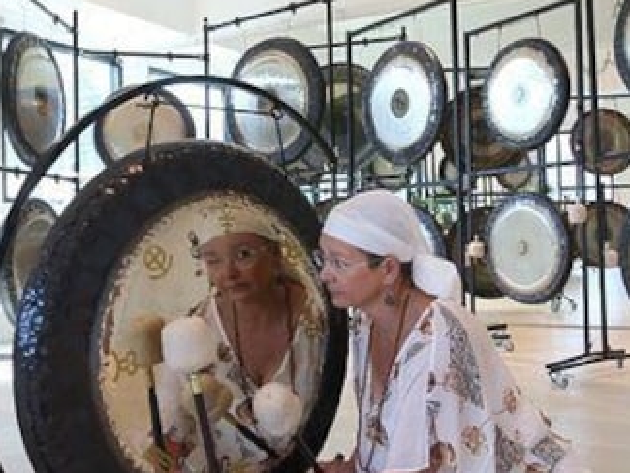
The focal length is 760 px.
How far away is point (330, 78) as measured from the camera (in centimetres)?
528

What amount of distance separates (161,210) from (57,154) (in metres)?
0.26

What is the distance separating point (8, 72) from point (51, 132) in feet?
2.15

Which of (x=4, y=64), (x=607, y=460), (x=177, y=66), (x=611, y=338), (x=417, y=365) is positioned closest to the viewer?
(x=417, y=365)

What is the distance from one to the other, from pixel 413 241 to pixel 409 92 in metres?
4.11

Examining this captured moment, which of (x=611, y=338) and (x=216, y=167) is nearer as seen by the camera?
(x=216, y=167)

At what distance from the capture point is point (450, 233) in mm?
6895

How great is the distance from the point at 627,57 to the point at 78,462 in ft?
11.7

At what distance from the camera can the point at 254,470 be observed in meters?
1.55

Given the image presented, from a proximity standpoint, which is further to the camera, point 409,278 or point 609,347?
point 609,347

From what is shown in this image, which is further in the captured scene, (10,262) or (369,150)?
(369,150)

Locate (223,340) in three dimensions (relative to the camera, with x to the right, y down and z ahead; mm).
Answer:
(-172, 197, 1472)

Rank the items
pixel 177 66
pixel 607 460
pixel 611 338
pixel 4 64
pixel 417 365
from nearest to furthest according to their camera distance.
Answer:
pixel 417 365, pixel 607 460, pixel 4 64, pixel 611 338, pixel 177 66

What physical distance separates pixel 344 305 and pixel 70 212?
54 cm

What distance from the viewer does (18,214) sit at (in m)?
1.42

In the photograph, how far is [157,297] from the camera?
1368 mm

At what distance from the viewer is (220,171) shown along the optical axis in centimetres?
150

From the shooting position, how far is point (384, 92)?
18.6 ft

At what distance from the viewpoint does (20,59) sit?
17.2 ft

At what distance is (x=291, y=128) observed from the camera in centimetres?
591

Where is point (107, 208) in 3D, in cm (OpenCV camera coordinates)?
(-35, -5, 131)

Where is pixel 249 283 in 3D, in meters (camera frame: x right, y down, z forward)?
(-0.13, 0.09, 1.52)

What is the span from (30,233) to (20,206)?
158 inches
